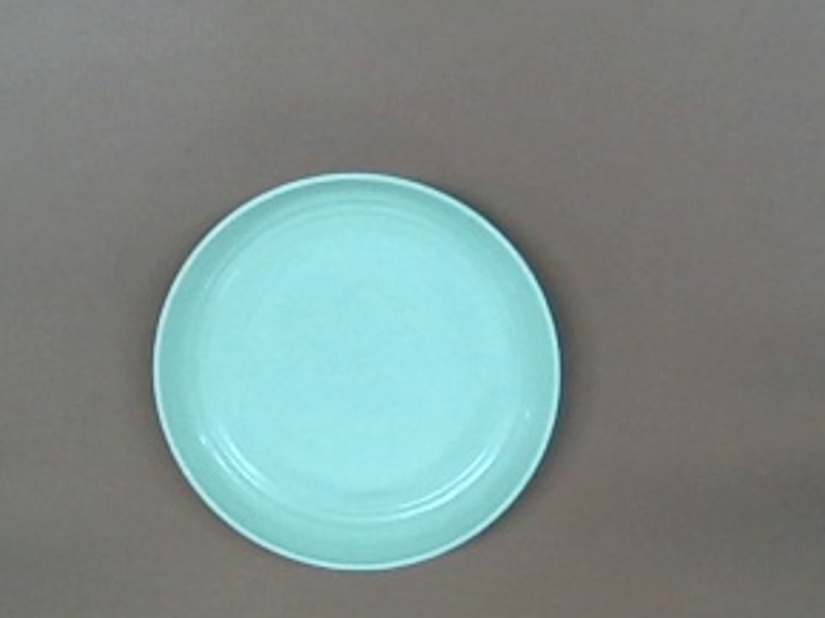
Operator: Edge to edge, how wide is the green plate? (Unit: inches)
Robot: My estimate is 7.9 inches.
